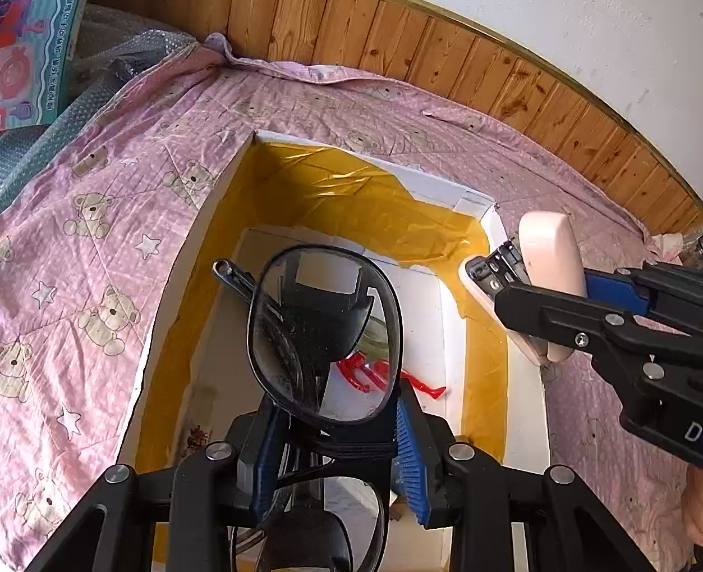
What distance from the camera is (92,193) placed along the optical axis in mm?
286

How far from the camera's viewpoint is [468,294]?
30.0 cm

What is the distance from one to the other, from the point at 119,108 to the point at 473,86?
597 mm

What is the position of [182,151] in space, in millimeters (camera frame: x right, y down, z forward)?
(-200, -162, 355)

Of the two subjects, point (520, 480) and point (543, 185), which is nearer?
point (520, 480)

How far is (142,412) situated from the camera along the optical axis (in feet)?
0.453

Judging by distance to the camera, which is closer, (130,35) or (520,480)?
(520,480)

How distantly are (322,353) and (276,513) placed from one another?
0.060 m

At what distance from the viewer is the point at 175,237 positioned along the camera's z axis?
30.1cm

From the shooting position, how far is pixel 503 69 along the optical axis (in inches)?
19.50

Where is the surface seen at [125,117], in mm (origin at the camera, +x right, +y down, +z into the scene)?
(-328, -251, 383)

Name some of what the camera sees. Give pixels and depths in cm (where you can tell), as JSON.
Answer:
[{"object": "black marker", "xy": [233, 276]}, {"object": "pink stapler", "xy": [547, 264]}, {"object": "bedspread", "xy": [59, 276], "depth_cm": 24.0}]

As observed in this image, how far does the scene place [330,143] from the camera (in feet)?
1.453

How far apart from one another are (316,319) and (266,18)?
2.026 ft

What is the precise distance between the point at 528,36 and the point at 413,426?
26.30 inches

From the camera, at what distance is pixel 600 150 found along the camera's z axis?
56.4 centimetres

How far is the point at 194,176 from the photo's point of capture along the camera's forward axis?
349 millimetres
